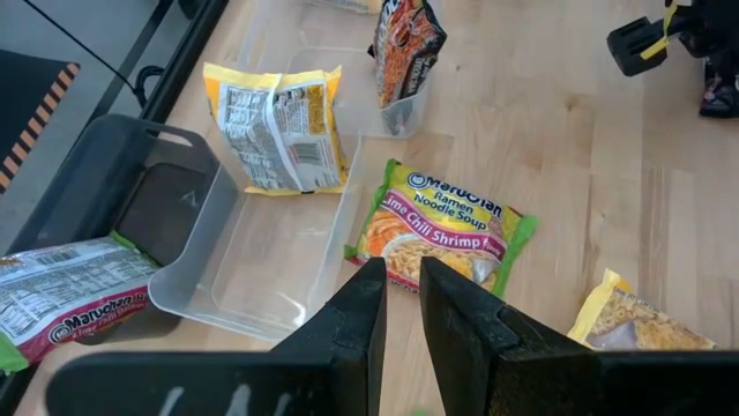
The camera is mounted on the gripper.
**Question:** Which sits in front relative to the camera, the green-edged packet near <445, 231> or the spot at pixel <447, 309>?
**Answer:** The spot at pixel <447, 309>.

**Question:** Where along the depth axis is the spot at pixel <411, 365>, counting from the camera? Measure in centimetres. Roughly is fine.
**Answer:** 33 centimetres.

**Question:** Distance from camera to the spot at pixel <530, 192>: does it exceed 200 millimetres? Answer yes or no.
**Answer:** Yes.

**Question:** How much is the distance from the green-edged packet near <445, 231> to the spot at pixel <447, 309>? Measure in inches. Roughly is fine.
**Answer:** 10 inches.

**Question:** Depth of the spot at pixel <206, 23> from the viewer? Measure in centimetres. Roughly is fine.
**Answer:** 49 centimetres.

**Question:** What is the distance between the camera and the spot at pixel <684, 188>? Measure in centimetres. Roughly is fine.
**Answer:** 35 centimetres.

